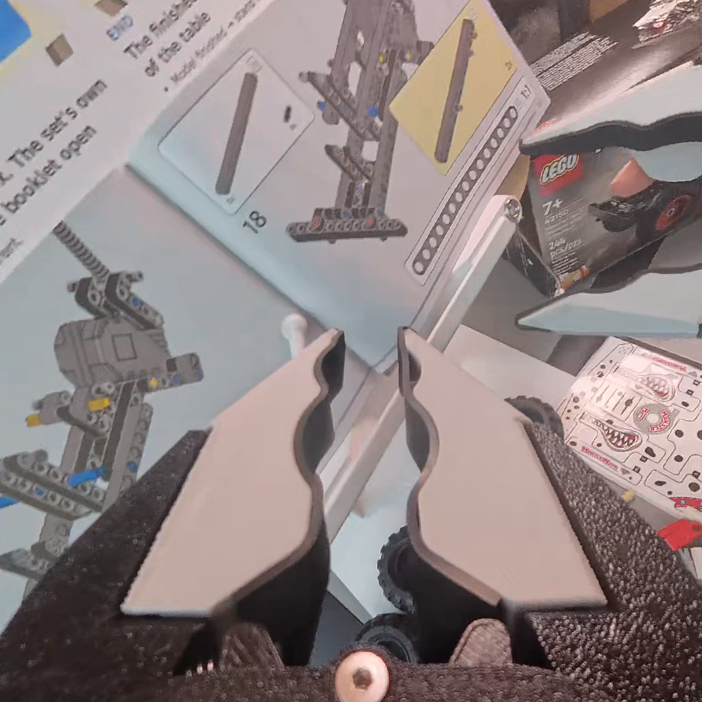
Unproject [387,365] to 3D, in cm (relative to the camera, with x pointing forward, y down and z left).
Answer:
(21.1, 0.8, -1.7)

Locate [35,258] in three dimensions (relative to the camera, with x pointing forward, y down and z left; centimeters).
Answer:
(15.7, -2.8, 9.9)

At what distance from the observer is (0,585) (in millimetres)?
150

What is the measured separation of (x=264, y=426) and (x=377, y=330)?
0.120 metres

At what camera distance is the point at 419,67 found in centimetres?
22.2

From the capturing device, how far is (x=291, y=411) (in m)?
0.100

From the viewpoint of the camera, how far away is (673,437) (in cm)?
28.4

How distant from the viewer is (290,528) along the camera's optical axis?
7.3 centimetres

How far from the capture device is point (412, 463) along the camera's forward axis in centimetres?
35.1

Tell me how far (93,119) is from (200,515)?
15.0cm

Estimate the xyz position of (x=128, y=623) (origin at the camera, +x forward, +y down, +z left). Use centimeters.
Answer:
(6.1, 3.7, 2.9)

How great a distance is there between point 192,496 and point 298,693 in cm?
4.0

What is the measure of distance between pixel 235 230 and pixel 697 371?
0.311m

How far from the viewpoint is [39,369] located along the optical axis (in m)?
0.157

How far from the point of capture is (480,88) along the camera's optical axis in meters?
0.238

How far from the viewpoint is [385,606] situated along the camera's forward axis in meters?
0.304
